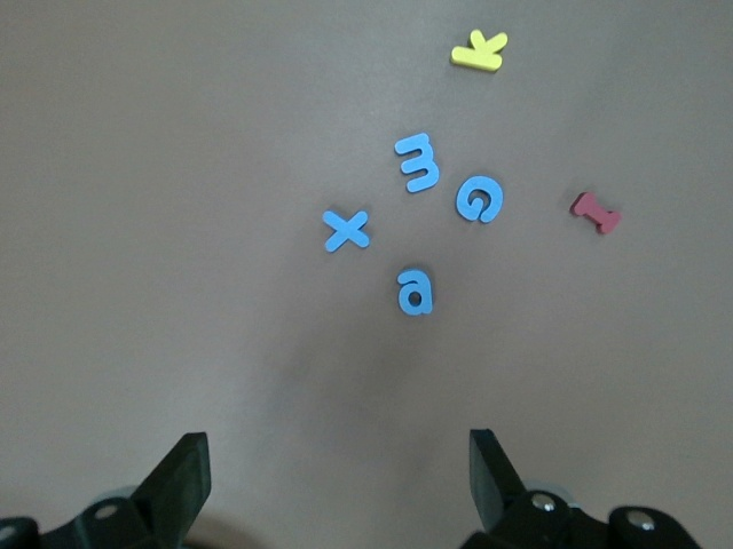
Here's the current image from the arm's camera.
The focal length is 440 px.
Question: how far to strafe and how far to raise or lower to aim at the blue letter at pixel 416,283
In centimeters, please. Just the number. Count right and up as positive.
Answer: 4.7, 3.6

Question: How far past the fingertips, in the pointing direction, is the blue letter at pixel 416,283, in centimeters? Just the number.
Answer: 16.3

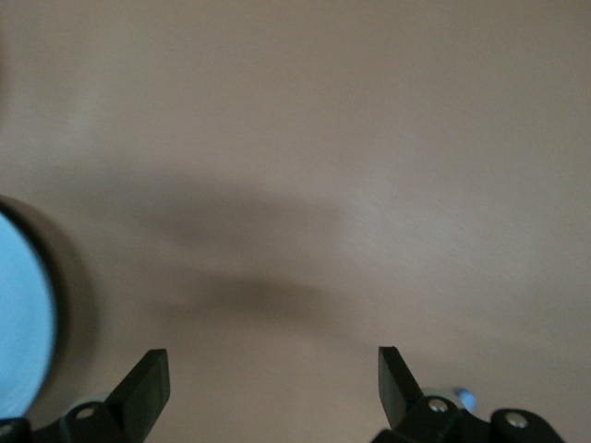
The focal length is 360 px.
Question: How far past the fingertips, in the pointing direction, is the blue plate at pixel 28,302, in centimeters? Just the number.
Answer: 9.1

